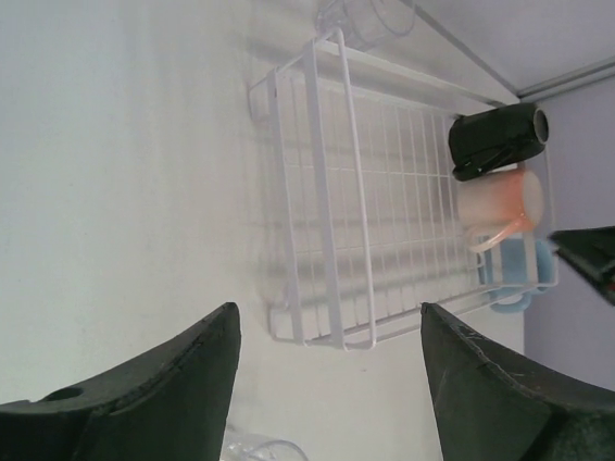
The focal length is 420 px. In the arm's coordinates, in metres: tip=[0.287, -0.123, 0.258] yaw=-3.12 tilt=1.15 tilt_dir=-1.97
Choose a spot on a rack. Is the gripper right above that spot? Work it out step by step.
Rack: at (342, 207)
Where the gripper would land: (121, 313)
Error right in the picture: about 0.240 m
Error up in the picture: about 0.123 m
Picture right, in the arm's axes = (cos(yaw), sin(yaw)) = (cos(-3.12), sin(-3.12)) = (-1.000, -0.022)
Picture up, in the arm's axes = (-sin(yaw), cos(yaw)) = (0.022, -1.000)
Move = error right * picture right + error up * picture up = 0.240 * (-1.000, -0.022) + 0.123 * (0.022, -1.000) = (-0.237, -0.128) m
Target = tip + move = (0.287, -0.123) + (-0.237, -0.128) = (0.050, -0.251) m
Length of the move = sqrt((-0.237)^2 + (-0.128)^2) = 0.269 m
Lined up (within 0.02 m)? 0.269 >= 0.02, so no
